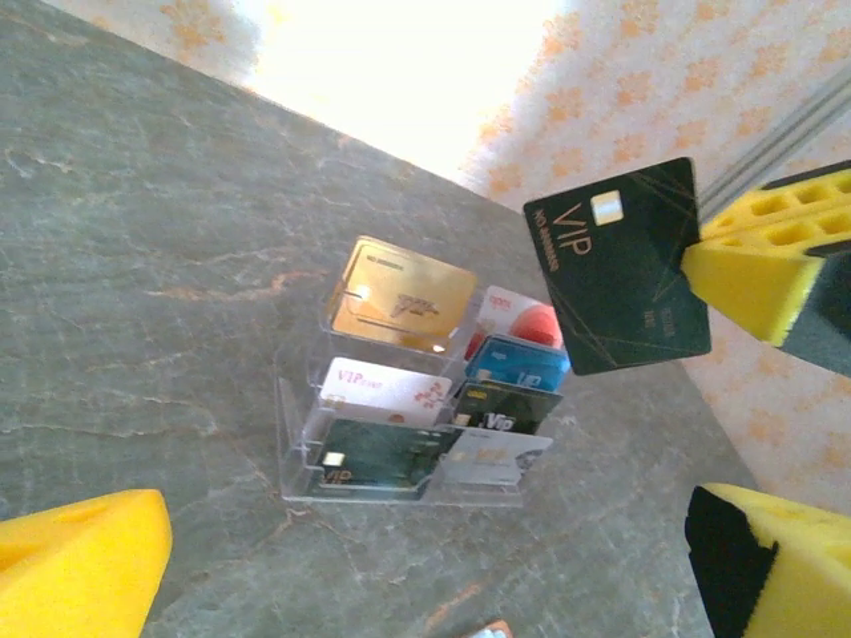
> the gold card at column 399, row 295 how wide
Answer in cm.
about 5.8 cm
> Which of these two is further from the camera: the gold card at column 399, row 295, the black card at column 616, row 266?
the gold card
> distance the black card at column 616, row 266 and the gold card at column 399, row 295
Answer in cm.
about 16.1 cm
